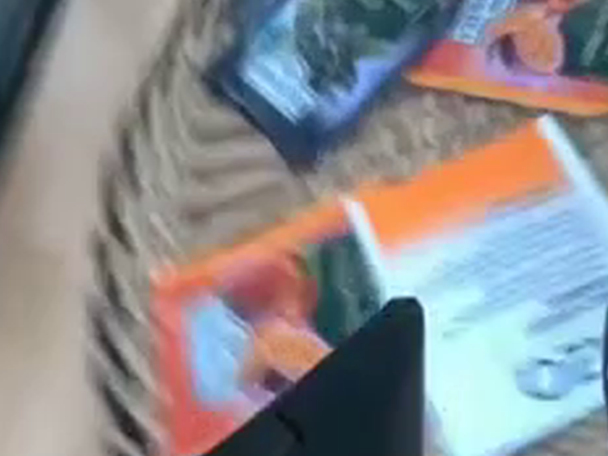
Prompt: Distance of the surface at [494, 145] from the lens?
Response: 24.2 cm

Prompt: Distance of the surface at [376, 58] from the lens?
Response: 27.3 cm

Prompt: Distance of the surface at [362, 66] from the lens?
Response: 27.3 cm

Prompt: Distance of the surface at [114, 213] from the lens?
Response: 29.1 cm

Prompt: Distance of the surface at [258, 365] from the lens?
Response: 23.6 cm

